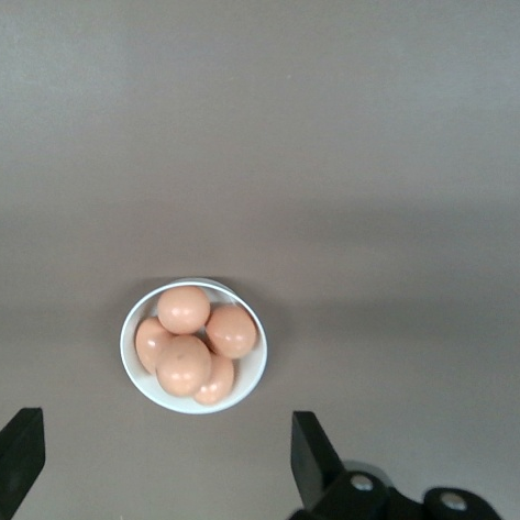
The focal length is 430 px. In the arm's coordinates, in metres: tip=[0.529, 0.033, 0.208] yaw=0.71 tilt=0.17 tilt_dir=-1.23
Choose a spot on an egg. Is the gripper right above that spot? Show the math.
Egg: pixel (183, 305)
Spot straight below the gripper: (198, 276)
Gap right in the image ~ -0.010 m
Gap up in the image ~ -0.016 m
Image right, in the arm's axes = (cos(yaw), sin(yaw)) = (cos(0.71), sin(0.71)) = (0.758, 0.652)
Image up, in the arm's axes = (-sin(yaw), cos(yaw)) = (-0.652, 0.758)
Move = gap right * image right + gap up * image up = -0.010 * (0.758, 0.652) + (-0.016) * (-0.652, 0.758) = (0.003, -0.019) m
Goal = tip + move = (0.529, 0.033) + (0.003, -0.019) = (0.532, 0.014) m
Length of the move = sqrt(0.003**2 + (-0.019)**2) = 0.019 m
Lined up (within 0.02 m)? 0.019 < 0.02, so yes
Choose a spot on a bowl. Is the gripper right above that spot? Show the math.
Bowl: pixel (252, 365)
Spot straight below the gripper: (198, 276)
Gap right in the image ~ 0.045 m
Gap up in the image ~ -0.076 m
Image right, in the arm's axes = (cos(yaw), sin(yaw)) = (cos(0.71), sin(0.71)) = (0.758, 0.652)
Image up, in the arm's axes = (-sin(yaw), cos(yaw)) = (-0.652, 0.758)
Move = gap right * image right + gap up * image up = 0.045 * (0.758, 0.652) + (-0.076) * (-0.652, 0.758) = (0.084, -0.028) m
Goal = tip + move = (0.529, 0.033) + (0.084, -0.028) = (0.613, 0.005) m
Length of the move = sqrt(0.084**2 + (-0.028)**2) = 0.089 m
Lined up (within 0.02 m)? 0.089 >= 0.02, so no
